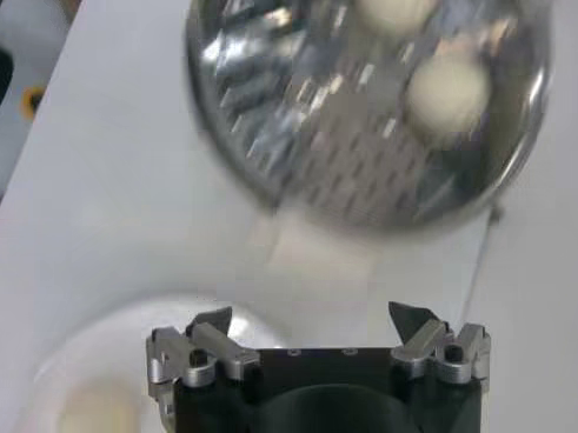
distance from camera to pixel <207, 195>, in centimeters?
45.5 centimeters
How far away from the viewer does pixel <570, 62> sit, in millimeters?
581 millimeters
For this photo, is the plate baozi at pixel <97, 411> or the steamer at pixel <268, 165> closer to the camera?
The steamer
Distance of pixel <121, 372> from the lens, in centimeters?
41.5 centimeters
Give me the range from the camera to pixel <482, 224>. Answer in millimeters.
556 millimeters
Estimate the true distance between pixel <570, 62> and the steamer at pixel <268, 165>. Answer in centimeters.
54.7 centimeters
